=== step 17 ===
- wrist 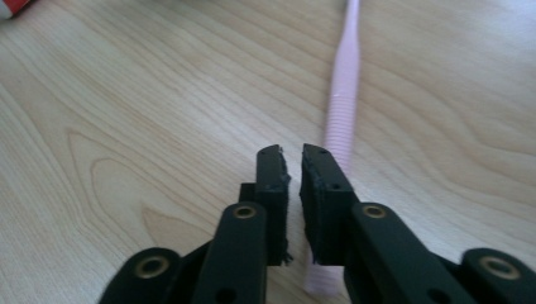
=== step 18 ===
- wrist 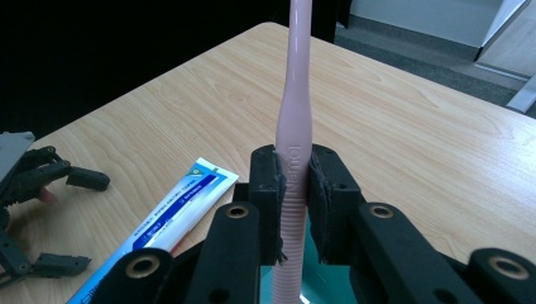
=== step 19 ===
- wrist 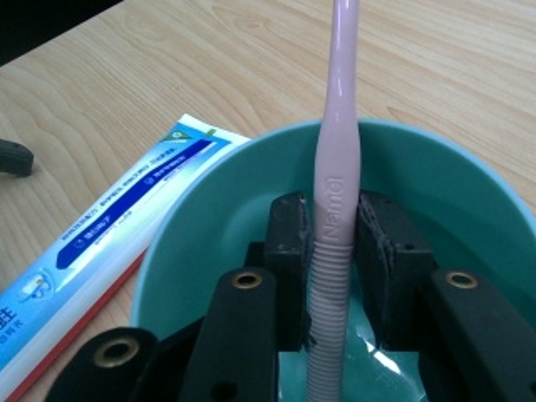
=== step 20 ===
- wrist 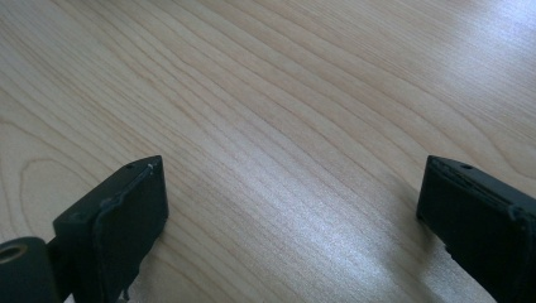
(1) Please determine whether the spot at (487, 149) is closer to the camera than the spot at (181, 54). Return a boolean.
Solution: true
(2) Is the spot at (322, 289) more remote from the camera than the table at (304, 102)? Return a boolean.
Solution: false
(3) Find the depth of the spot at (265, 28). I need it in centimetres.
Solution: 14.4 cm
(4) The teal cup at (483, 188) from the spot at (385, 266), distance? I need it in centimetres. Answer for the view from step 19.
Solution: 3.4 cm
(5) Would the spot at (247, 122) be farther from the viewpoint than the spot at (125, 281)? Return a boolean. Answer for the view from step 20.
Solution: true
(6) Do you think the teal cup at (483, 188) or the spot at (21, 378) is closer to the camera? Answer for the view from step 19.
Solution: the teal cup at (483, 188)
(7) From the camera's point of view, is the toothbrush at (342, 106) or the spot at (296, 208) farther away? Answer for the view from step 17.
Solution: the toothbrush at (342, 106)
